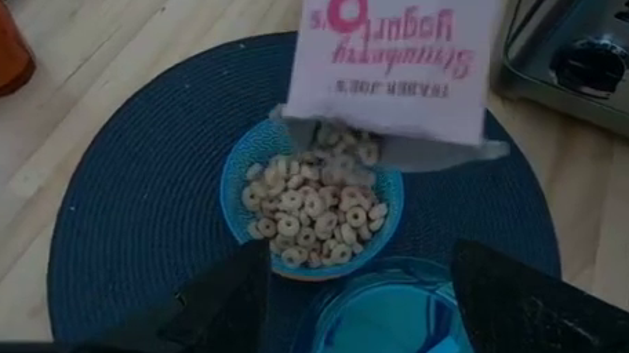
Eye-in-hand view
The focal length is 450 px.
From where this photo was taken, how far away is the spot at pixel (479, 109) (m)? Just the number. 0.108
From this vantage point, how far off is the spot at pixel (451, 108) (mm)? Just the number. 108
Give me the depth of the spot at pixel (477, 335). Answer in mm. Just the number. 92
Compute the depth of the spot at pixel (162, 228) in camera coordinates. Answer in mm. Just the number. 333
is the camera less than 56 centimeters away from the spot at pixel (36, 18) yes
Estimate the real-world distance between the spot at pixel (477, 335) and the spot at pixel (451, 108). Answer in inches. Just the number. 2.1
